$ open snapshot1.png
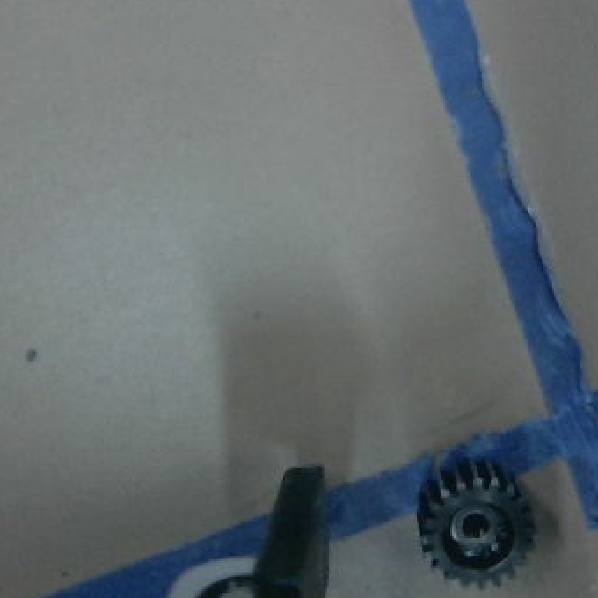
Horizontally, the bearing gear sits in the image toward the right.
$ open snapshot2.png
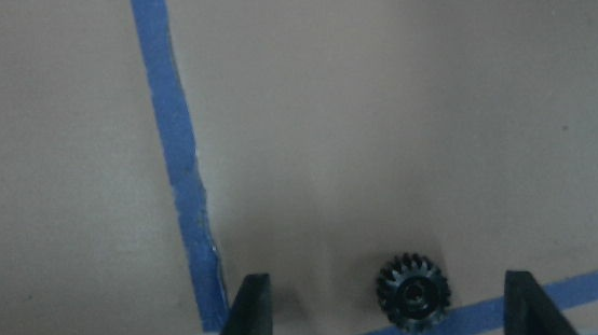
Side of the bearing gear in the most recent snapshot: right.
